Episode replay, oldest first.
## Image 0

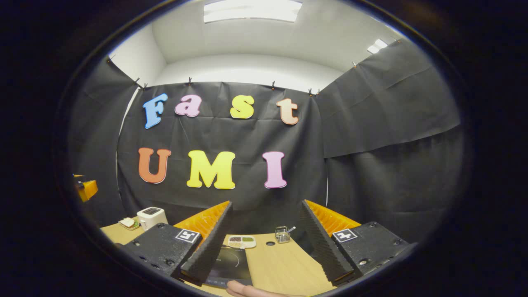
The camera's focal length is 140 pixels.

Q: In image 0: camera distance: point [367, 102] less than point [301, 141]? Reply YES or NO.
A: YES.
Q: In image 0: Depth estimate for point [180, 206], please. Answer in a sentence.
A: Point [180, 206] sits about 31.1 in away.
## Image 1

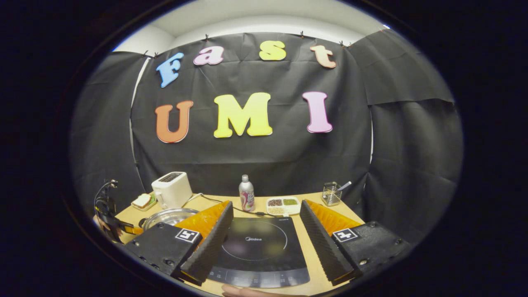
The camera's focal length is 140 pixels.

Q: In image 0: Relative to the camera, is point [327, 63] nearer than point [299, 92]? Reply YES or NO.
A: NO.
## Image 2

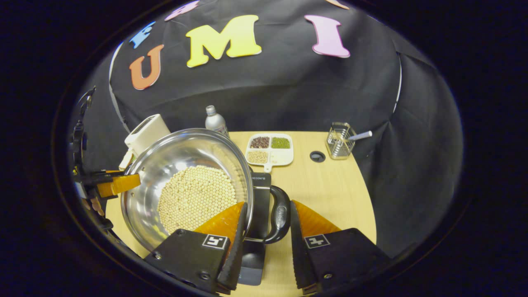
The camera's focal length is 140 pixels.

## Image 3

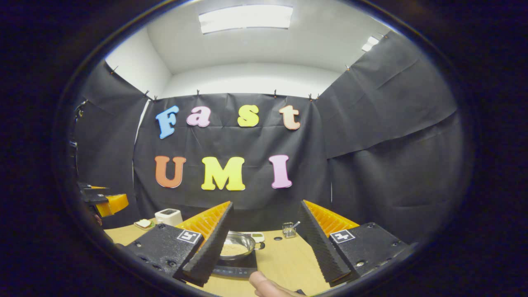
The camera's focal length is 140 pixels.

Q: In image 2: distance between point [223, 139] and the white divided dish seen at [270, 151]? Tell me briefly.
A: 10.7 in or so.
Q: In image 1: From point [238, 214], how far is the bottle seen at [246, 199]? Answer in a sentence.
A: That's roughly 4.0 in.
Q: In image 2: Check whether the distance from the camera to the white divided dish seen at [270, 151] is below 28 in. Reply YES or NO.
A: YES.
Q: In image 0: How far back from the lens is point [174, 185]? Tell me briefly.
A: Somewhere near 32.1 in.
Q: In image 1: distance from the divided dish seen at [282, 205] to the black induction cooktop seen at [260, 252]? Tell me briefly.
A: approx 13.6 in
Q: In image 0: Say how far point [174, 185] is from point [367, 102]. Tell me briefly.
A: Close to 59.2 in.
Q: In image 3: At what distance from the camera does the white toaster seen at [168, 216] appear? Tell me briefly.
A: Looks like 23.7 in.
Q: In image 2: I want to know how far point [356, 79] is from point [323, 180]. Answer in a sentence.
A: I get 20.9 in.
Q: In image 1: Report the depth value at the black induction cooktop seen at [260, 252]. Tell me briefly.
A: Maybe 10.7 in.
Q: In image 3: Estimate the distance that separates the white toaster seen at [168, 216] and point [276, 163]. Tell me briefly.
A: ~37.8 in
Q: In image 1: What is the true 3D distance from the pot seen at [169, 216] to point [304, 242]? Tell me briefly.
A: Straight line: 20.1 in.
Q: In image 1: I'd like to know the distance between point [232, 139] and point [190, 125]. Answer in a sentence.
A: My estimate is 12.2 in.
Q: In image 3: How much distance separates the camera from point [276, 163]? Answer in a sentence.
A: The depth is 43.5 in.
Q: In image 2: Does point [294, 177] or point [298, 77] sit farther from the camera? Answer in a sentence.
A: I'd go with point [298, 77].
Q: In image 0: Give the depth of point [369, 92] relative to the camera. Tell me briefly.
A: Maybe 22.9 in.
